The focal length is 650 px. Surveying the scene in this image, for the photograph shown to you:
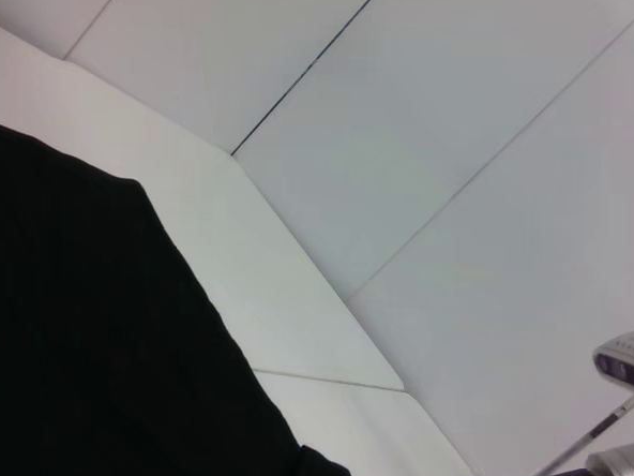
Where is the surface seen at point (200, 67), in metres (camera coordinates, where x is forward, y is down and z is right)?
(1.060, -0.276, -0.188)

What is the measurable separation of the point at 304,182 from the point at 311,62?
218mm

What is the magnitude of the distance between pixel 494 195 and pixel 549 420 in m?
0.323

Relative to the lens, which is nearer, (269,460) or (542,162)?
(269,460)

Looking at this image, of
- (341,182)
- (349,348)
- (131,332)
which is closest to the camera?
(131,332)

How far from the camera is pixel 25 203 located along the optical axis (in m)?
0.548

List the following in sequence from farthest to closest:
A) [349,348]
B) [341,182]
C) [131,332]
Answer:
[341,182], [349,348], [131,332]

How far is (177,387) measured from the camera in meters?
0.513

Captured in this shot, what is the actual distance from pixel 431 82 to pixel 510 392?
49.6 centimetres

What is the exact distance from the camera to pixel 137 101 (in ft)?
3.397

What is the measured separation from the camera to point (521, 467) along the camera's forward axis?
2.900 feet

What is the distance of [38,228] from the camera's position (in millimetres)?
535

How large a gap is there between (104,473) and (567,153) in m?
0.761

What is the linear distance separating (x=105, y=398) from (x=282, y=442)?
0.609 feet

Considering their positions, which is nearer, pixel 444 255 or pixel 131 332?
pixel 131 332

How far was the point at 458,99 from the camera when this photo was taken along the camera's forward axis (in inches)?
40.51

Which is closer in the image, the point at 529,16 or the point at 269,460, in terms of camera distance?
the point at 269,460

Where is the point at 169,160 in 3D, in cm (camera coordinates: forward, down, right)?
(94.1, -11.2, -21.2)

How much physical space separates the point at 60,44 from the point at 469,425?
779 millimetres

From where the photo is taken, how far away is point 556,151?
0.932 metres

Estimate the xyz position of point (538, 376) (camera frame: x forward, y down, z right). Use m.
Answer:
(0.892, 0.188, 0.299)

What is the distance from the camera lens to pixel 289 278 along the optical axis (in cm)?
94.6

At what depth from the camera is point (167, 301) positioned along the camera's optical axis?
0.608 metres
